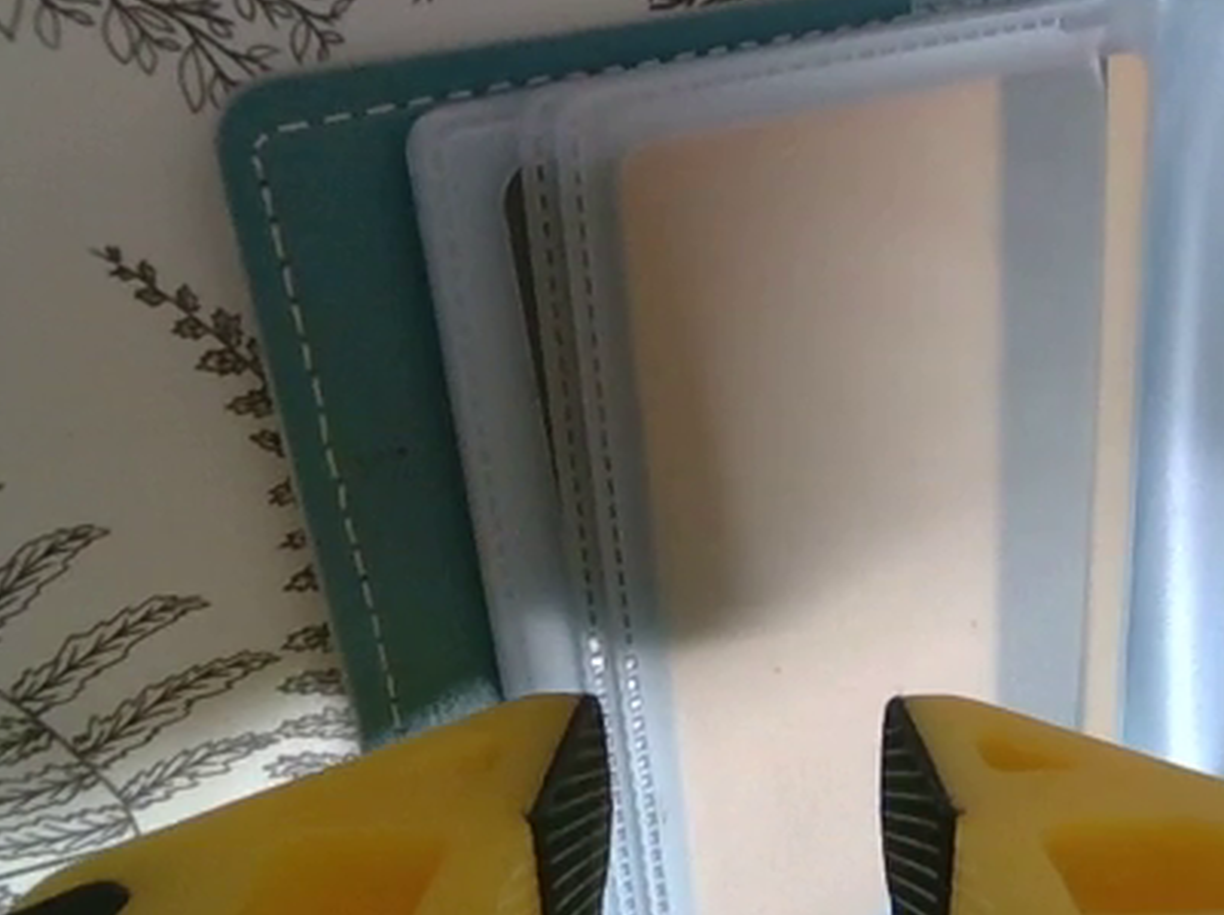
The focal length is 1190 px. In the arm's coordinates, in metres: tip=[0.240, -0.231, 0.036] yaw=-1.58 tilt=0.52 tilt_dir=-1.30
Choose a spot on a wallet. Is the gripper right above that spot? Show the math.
Wallet: at (758, 370)
Where the gripper would land: (689, 681)
Offset right in the picture ≈ 0.007 m
Offset up in the picture ≈ 0.027 m
Picture right, in the arm's axes = (cos(yaw), sin(yaw)) = (cos(-1.58), sin(-1.58)) = (-0.009, -1.000)
Picture up, in the arm's axes = (-sin(yaw), cos(yaw)) = (1.000, -0.009)
Move = offset right × picture right + offset up × picture up = 0.007 × (-0.009, -1.000) + 0.027 × (1.000, -0.009) = (0.027, -0.007) m
Target = tip + move = (0.240, -0.231) + (0.027, -0.007) = (0.267, -0.238) m
Length of the move = √(0.027² + (-0.007)²) = 0.028 m
Lined up (within 0.02 m)? 0.028 ≥ 0.02, so no
